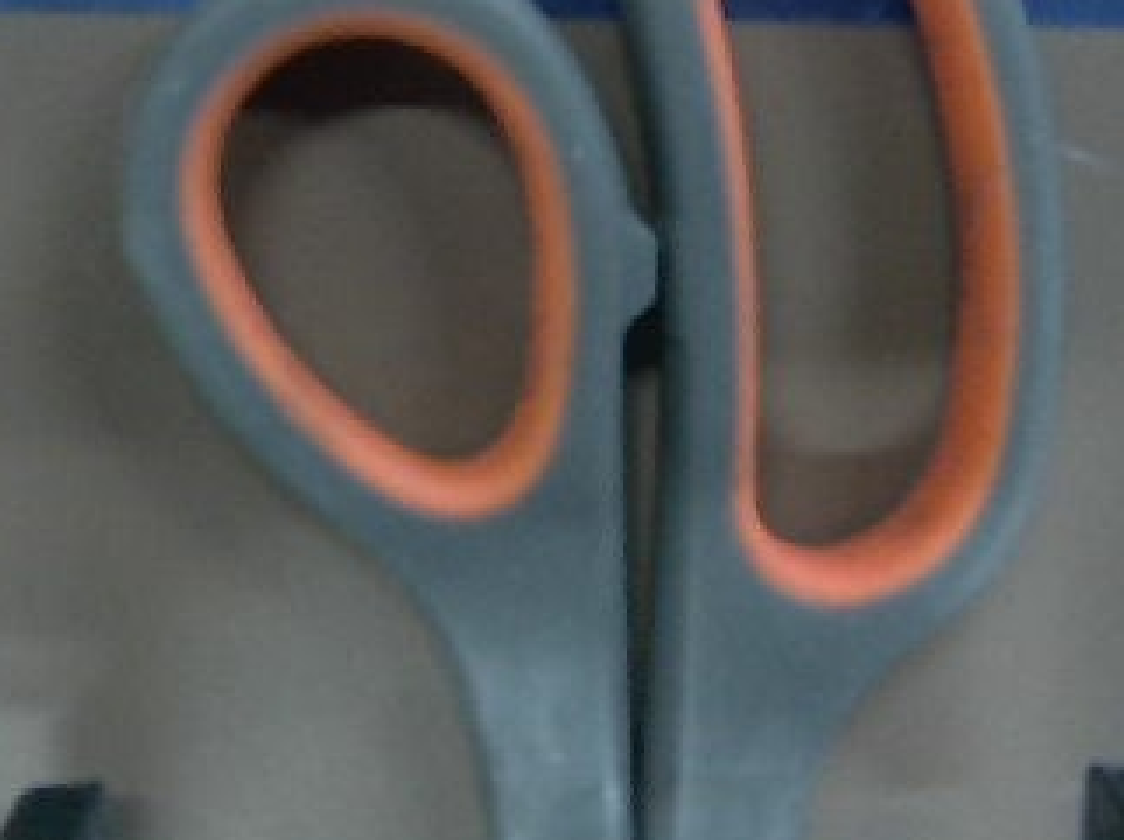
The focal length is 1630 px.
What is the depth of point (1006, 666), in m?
0.153
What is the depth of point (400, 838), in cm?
14.8
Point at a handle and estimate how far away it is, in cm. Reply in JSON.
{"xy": [775, 631], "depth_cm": 14.0}
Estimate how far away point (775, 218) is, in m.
0.145
